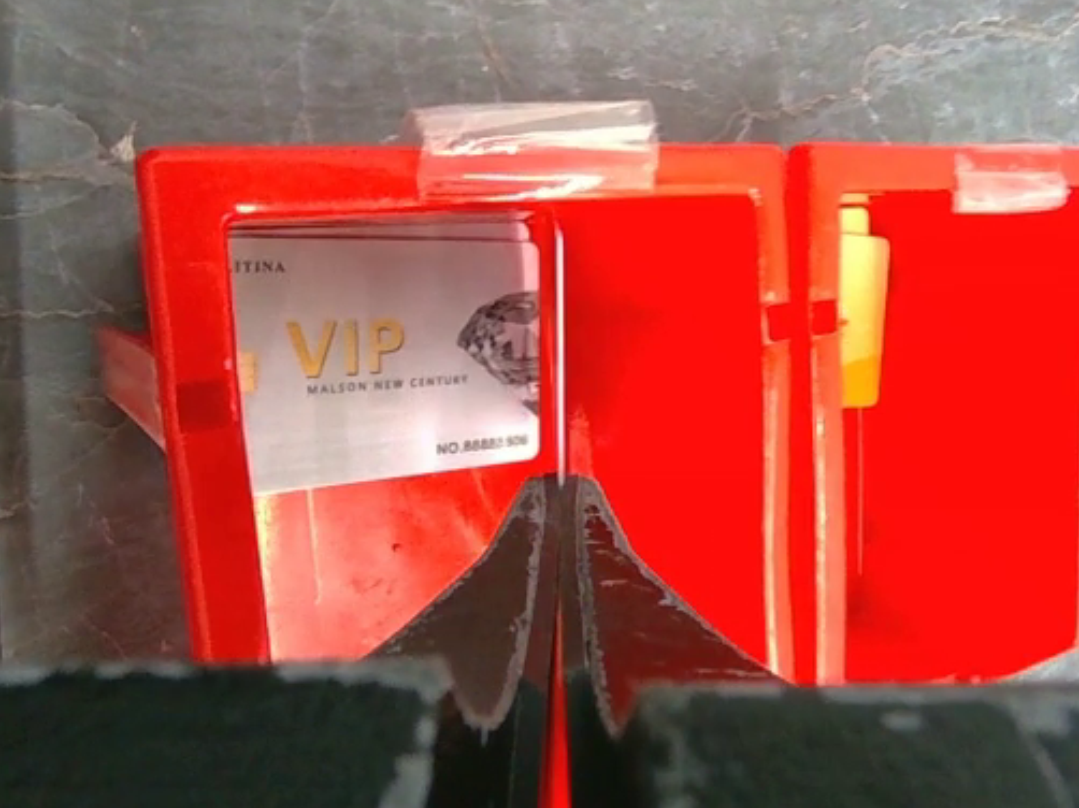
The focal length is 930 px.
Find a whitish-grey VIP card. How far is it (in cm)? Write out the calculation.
Position in the image: (385, 323)
Endpoints: (382, 239), (400, 475)
Apparent size = sqrt((400 - 382)^2 + (475 - 239)^2) = 237 px
Physical size: about 5.4 cm
Distance = focal length * physical size / apparent size = 930 * 5.4 / 237 = 21.2 cm
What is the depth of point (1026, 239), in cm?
25.9
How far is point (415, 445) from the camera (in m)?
0.216
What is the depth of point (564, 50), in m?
0.242
